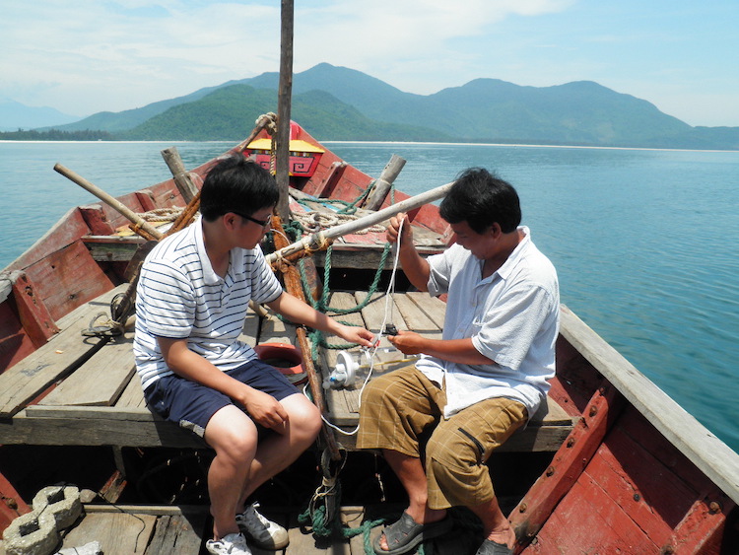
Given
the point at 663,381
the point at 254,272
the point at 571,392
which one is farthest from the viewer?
the point at 663,381

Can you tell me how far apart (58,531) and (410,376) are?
1743 millimetres

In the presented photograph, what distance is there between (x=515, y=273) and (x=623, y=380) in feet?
2.41

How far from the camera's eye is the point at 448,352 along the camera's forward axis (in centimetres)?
227

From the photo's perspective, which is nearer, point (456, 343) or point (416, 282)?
point (456, 343)

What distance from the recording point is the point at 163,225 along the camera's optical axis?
5027 millimetres

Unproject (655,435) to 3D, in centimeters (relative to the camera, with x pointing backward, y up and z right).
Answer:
(-219, -72, 130)

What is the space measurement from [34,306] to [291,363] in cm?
186

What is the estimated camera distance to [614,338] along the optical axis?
8758 mm

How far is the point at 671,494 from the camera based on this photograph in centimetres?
203

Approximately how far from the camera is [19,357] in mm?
3209

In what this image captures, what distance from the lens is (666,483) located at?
2.07m

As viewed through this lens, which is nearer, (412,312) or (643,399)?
(643,399)

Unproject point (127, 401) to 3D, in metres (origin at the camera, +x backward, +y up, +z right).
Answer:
(-2.43, -0.63, -1.22)

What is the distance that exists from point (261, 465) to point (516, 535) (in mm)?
1273

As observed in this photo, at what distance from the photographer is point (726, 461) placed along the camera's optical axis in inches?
69.4

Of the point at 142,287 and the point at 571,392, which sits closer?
the point at 142,287

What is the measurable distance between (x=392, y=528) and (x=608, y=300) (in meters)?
10.3

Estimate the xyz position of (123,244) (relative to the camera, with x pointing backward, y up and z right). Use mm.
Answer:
(-4520, 306, -2311)

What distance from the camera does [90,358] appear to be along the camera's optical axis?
2.95 m

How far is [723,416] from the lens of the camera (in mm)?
6203

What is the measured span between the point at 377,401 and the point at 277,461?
53 centimetres

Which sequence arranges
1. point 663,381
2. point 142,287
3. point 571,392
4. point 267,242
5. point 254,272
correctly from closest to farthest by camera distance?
point 142,287, point 254,272, point 571,392, point 267,242, point 663,381
